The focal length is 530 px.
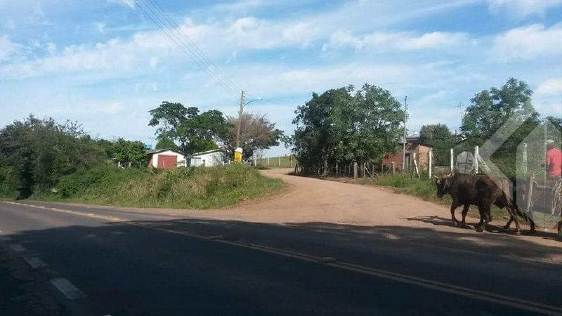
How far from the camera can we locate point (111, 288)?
775cm

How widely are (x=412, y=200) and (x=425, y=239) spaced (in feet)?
35.0

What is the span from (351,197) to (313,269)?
17339 millimetres

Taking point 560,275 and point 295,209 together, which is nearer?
point 560,275

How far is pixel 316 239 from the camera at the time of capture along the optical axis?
13070mm

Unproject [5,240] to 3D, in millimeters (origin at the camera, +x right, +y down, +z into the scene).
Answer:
(-7396, 2212, 14227)

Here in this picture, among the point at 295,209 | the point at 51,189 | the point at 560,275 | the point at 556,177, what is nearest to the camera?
the point at 560,275

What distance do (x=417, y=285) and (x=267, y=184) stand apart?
79.8 feet

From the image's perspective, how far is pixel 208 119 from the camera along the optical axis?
64.2 meters

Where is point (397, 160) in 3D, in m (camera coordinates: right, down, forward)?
(10.86, 0.26, 49.47)

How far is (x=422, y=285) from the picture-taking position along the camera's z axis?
7523 millimetres

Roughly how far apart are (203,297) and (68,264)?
4.13 m

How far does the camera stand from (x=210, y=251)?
11086 mm

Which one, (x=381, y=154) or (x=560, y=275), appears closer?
(x=560, y=275)

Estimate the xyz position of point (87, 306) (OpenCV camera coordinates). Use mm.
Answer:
(-2467, 1897, 6754)

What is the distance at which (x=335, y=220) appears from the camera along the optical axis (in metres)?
20.0

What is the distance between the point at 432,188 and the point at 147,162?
1777 inches

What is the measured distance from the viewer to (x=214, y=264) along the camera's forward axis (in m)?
9.46

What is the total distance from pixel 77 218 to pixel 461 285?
16749mm

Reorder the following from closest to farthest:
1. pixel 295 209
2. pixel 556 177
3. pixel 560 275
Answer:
pixel 560 275, pixel 556 177, pixel 295 209

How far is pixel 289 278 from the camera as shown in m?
8.16

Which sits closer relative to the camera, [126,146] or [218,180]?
[218,180]

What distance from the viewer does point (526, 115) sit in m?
25.1
